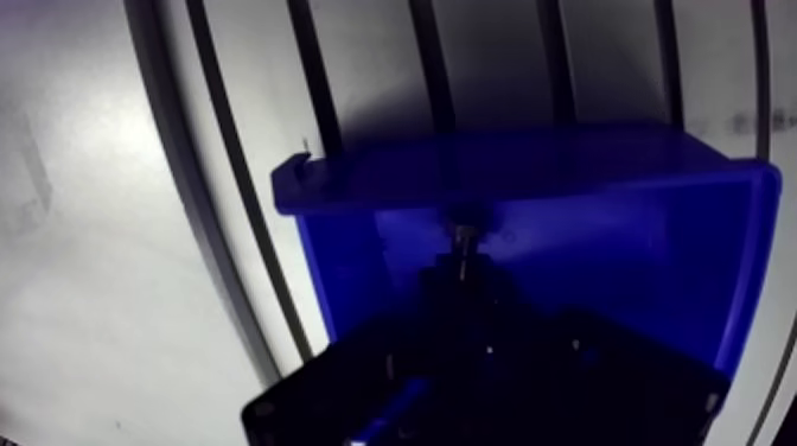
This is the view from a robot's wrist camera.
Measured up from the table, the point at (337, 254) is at 1.5 cm.
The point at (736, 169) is 6.4 cm above the table.
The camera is 17.5 cm above the table.
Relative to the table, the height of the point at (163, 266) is 0.0 cm.
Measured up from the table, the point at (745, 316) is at 6.6 cm.
